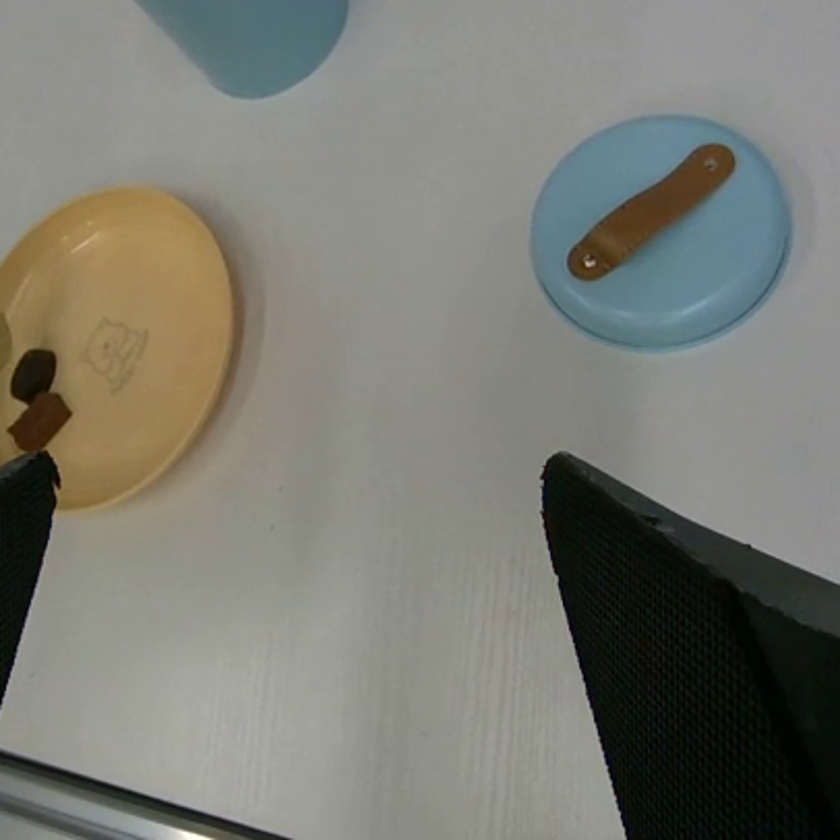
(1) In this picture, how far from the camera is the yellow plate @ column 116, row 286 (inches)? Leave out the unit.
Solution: 19.8
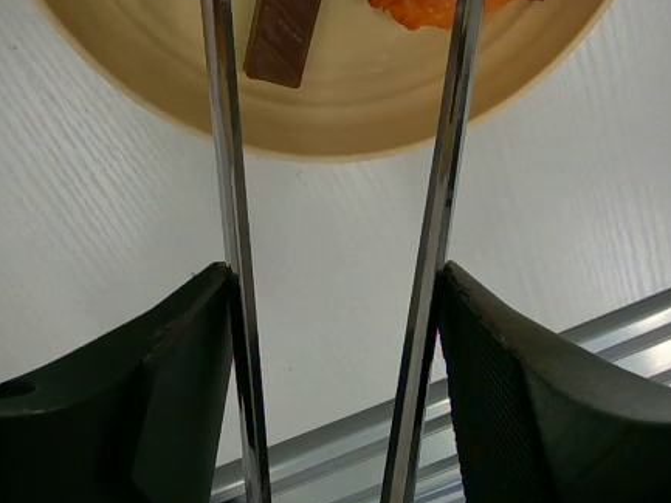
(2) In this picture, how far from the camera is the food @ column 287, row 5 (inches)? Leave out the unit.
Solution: 7.7
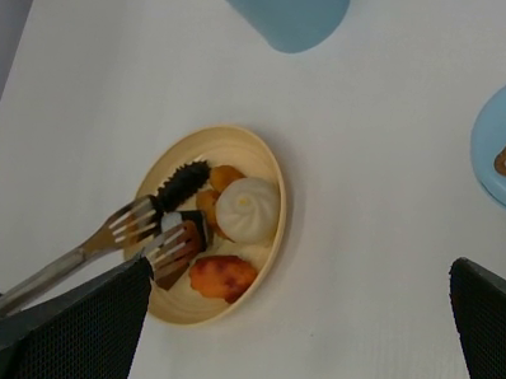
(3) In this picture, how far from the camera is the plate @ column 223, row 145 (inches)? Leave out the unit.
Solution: 20.0
